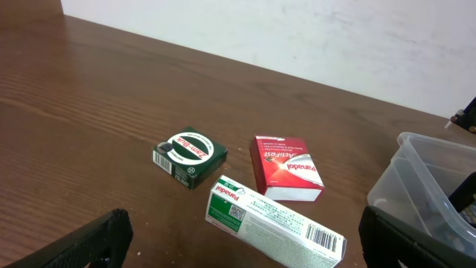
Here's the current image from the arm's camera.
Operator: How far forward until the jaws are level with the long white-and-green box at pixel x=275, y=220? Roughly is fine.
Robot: Close to 8cm.
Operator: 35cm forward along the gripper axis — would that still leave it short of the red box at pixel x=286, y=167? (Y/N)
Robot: N
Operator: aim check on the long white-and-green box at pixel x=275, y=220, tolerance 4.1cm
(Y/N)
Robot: N
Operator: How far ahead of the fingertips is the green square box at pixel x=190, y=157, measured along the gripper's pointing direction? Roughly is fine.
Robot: 17cm ahead.
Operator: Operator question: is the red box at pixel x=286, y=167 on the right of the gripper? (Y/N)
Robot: Y
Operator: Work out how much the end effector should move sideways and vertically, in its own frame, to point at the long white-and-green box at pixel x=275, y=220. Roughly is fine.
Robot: It's 3cm right and 8cm down in the gripper's frame.
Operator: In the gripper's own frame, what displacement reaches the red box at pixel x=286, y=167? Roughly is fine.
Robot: Using the gripper's own axes, the move from the fingertips to the red box at pixel x=286, y=167 is 6cm right, 9cm down and 17cm forward.
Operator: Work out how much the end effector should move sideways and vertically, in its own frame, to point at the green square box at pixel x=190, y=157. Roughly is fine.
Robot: To center the green square box at pixel x=190, y=157 on the tool axis, the gripper moves 6cm left and 7cm down.
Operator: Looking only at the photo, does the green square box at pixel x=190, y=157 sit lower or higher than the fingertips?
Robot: In the photo, the green square box at pixel x=190, y=157 appears higher than the fingertips.
